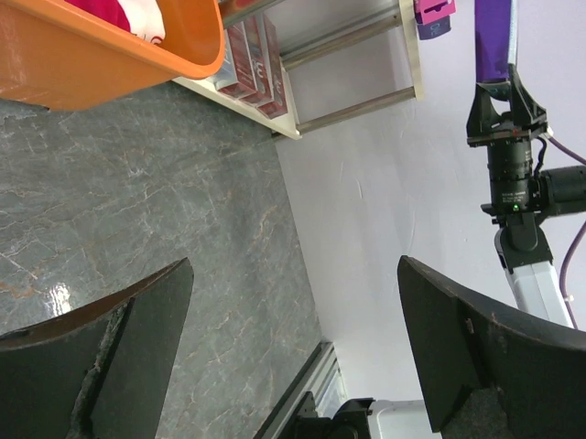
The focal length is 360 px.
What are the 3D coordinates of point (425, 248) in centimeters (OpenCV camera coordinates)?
(29.1, 6.3, 82.0)

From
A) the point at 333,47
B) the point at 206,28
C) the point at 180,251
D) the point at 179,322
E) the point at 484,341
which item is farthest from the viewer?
the point at 333,47

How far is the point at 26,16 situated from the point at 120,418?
206mm

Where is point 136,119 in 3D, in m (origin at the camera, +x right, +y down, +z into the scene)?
(-0.204, -0.128, 0.451)

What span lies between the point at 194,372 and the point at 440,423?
0.405 m

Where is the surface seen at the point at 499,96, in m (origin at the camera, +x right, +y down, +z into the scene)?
(0.271, -0.168, 0.479)

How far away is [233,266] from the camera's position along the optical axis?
22.85 inches

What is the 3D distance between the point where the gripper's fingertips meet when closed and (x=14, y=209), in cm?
27.8

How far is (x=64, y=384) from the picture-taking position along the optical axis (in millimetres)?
68

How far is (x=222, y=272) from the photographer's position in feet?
1.812

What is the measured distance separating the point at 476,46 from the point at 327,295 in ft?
2.045

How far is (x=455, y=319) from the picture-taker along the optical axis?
3.67 inches

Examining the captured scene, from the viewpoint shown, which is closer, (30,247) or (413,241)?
(30,247)

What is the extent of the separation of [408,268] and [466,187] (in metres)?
0.729

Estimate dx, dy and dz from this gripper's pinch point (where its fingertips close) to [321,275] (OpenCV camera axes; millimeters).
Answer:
(60, 118, 746)

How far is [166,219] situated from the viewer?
0.460 m

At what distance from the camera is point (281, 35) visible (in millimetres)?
785

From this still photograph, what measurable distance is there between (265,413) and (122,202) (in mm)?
397

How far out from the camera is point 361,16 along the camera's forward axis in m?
0.777

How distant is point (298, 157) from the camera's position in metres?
0.878

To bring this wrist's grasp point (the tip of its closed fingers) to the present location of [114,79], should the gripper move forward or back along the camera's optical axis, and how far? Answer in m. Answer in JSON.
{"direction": "forward", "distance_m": 0.132}

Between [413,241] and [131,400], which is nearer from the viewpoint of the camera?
[131,400]

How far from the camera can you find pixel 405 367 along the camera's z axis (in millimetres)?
872

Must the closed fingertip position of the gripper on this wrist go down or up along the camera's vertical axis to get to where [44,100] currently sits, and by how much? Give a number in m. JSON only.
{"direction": "up", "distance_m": 0.121}

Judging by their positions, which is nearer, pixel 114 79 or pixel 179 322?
pixel 179 322

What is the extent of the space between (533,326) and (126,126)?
18.16 inches

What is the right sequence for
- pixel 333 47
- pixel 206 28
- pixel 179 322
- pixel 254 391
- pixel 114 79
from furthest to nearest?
pixel 333 47 → pixel 254 391 → pixel 206 28 → pixel 114 79 → pixel 179 322
